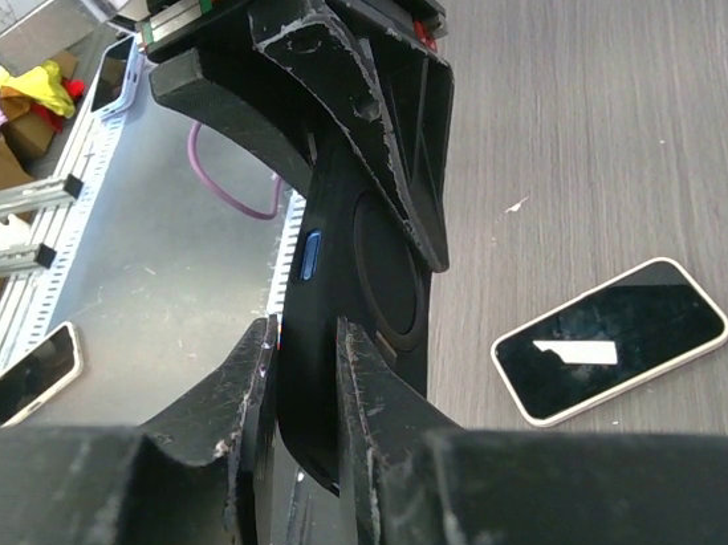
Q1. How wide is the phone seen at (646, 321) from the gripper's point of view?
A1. 7.6 cm

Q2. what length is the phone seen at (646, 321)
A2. 15.2 cm

